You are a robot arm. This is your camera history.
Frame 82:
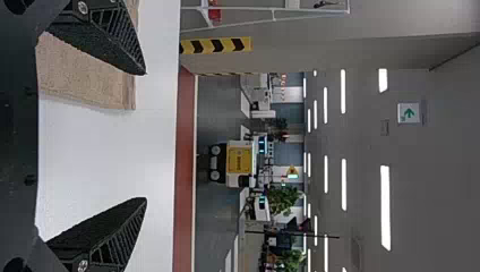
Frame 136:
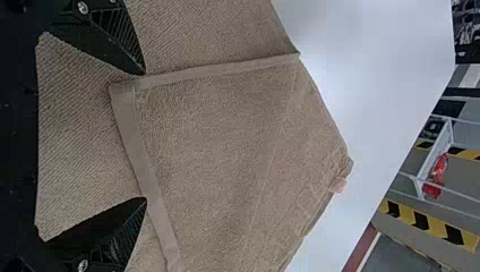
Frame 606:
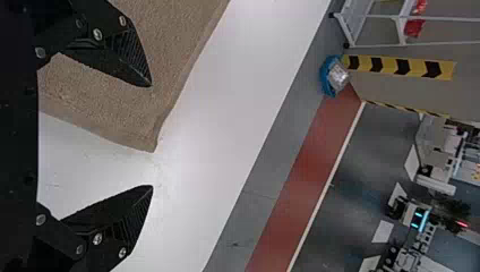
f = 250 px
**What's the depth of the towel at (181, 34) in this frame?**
Around 0.27 m

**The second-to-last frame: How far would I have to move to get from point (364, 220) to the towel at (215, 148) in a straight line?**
Around 0.40 m

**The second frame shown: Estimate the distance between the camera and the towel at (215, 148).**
Around 0.25 m

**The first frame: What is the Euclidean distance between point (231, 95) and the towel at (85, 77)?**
Around 5.30 m

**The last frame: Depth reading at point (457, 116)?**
Around 2.09 m

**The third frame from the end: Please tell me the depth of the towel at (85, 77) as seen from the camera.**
Around 0.31 m

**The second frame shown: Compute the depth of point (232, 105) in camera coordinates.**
Around 0.25 m

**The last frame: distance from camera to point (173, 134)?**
Around 0.31 m

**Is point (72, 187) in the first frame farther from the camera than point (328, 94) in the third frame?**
Nope

